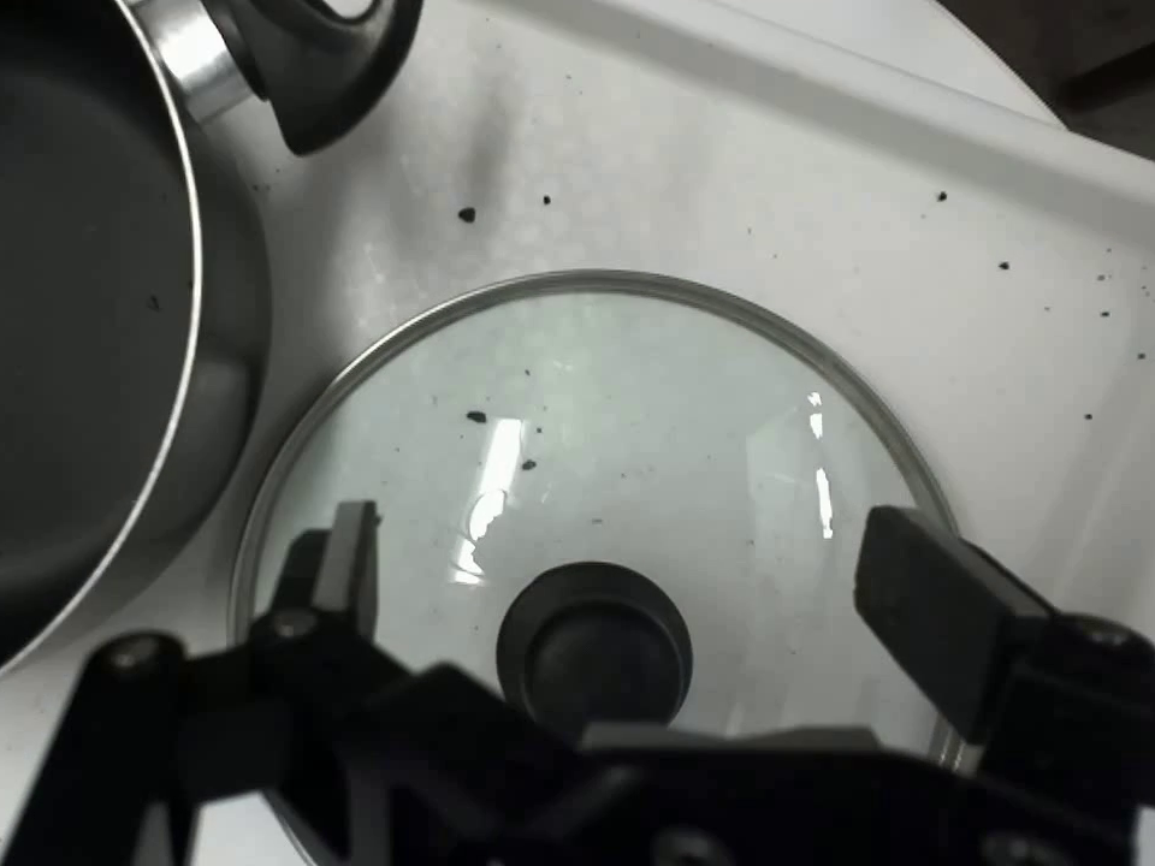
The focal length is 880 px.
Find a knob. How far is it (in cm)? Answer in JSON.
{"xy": [598, 654], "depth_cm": 24.7}
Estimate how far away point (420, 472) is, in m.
0.312
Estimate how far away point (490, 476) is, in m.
0.310
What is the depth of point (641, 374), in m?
0.304
